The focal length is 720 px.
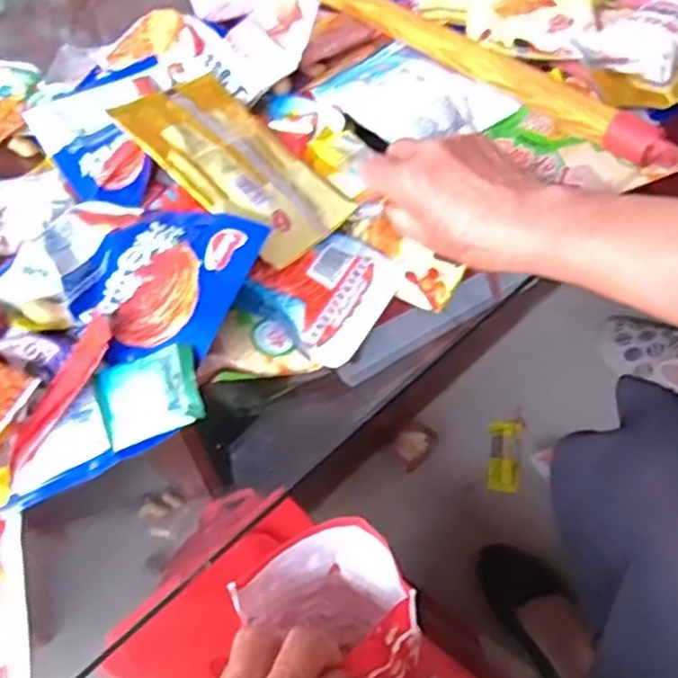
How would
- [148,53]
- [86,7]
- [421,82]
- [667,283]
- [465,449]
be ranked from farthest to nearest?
[465,449]
[86,7]
[148,53]
[421,82]
[667,283]

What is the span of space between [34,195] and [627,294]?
1.330 ft

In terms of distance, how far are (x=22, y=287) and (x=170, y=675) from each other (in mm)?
347

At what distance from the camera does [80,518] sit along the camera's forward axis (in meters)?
0.86

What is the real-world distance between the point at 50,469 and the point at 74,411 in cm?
3.5

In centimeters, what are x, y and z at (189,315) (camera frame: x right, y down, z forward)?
(-8.7, -1.4, 41.7)

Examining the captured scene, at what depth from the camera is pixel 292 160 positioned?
524 mm

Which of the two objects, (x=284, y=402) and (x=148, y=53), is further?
(x=284, y=402)

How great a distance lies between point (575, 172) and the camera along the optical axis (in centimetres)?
49.6

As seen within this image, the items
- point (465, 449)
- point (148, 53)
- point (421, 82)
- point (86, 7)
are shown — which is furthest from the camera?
point (465, 449)

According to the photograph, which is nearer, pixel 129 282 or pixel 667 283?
pixel 667 283

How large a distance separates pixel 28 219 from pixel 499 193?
327 mm

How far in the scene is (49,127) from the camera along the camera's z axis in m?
0.55

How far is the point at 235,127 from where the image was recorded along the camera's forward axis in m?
0.51

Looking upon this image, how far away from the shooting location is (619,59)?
0.54 metres

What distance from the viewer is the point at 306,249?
483 millimetres

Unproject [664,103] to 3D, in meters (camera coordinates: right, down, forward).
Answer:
(0.253, -0.182, 0.555)

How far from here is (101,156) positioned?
0.52 meters

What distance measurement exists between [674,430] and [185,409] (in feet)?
0.92

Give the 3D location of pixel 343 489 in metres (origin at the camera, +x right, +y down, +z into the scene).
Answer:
(0.005, 0.194, 0.922)

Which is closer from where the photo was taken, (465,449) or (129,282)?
(129,282)

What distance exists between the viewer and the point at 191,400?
1.299ft

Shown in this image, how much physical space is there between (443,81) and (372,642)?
397mm
